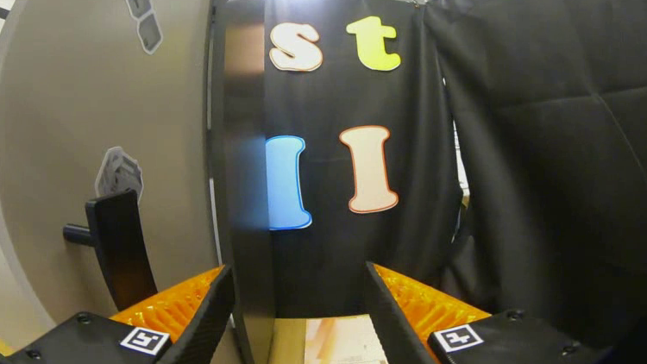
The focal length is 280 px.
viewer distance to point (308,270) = 85 centimetres
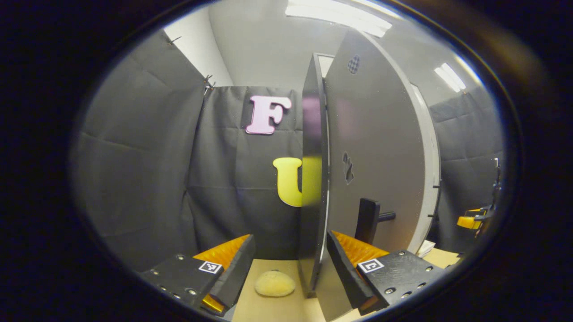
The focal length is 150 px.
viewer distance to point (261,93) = 99 centimetres
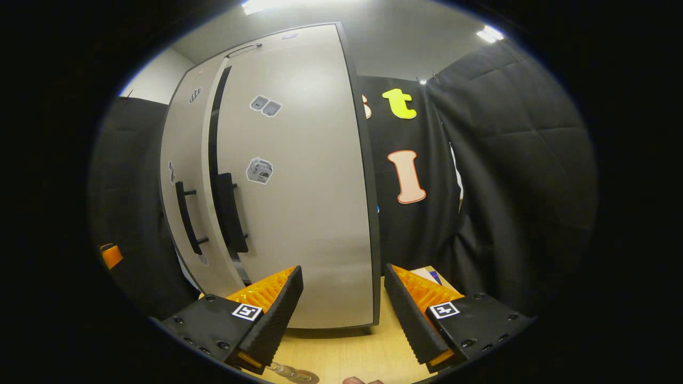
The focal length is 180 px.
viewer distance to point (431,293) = 8 centimetres
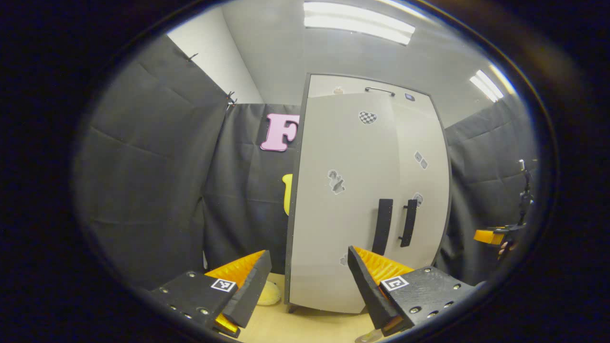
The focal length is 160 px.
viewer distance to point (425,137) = 39 centimetres
